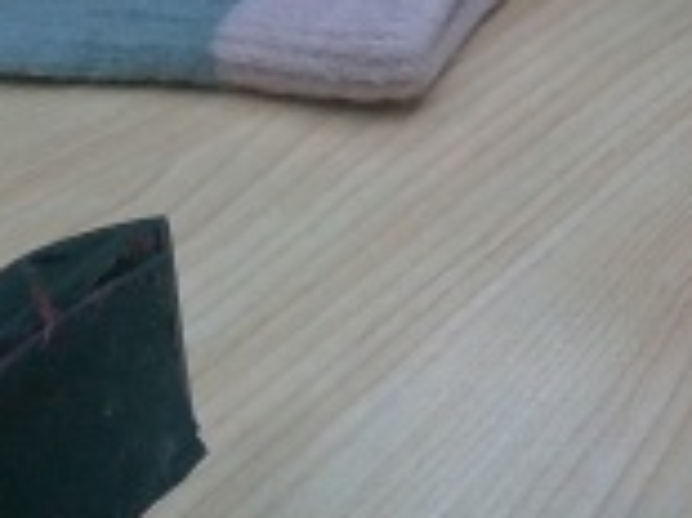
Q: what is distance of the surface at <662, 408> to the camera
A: ~14.8 centimetres
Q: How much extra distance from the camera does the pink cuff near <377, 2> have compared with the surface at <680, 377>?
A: ~7.1 centimetres
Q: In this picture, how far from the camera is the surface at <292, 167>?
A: ~20.9 centimetres
